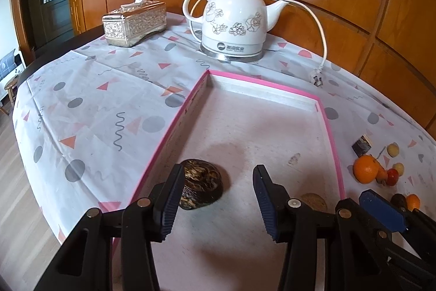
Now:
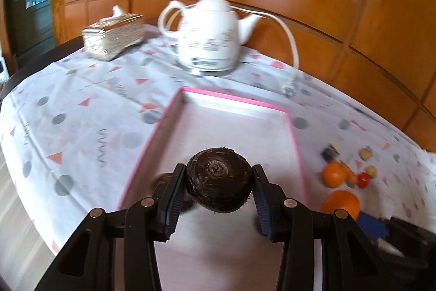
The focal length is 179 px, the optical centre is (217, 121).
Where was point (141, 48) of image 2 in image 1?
[164, 34]
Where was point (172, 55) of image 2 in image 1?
[196, 41]
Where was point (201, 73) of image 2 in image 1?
[227, 58]
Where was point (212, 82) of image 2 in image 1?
[239, 68]
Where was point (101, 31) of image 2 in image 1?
[121, 17]
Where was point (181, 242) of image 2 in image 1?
[203, 238]
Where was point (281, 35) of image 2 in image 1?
[308, 23]
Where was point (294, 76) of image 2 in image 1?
[322, 66]
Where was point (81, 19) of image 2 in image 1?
[100, 9]
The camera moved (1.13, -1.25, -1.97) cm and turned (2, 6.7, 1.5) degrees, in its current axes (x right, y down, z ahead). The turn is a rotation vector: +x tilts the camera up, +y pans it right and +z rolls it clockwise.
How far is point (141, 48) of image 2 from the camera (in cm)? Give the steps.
Same point in image 1: (164, 34)
Lens distortion: too large to triangulate
Depth by eye ≈ 47.3 cm
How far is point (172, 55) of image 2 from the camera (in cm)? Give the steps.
Same point in image 1: (196, 41)
Lens distortion: too large to triangulate
Depth by eye ≈ 45.2 cm
